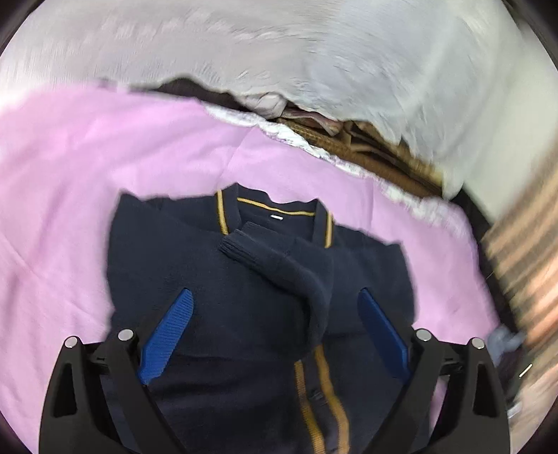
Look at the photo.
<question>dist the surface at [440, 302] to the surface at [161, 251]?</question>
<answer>The distance separating the surface at [440, 302] and the surface at [161, 251] is roughly 42.2 centimeters.</answer>
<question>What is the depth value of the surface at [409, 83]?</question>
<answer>By my estimate, the surface at [409, 83] is 36.3 centimeters from the camera.</answer>
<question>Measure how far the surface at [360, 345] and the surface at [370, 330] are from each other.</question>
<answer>The surface at [360, 345] and the surface at [370, 330] are 10.2 centimeters apart.</answer>
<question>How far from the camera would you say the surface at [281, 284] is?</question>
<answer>The depth of the surface at [281, 284] is 17.2 centimeters.</answer>
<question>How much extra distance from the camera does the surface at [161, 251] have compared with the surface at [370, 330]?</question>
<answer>The depth of the surface at [161, 251] minus the depth of the surface at [370, 330] comes out to 6.8 centimeters.</answer>
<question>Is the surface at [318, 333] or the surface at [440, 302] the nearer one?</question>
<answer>The nearer to the camera, of the surface at [318, 333] and the surface at [440, 302], is the surface at [318, 333].</answer>
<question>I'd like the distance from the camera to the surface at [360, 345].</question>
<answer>The surface at [360, 345] appears at a camera distance of 16.8 centimeters.</answer>
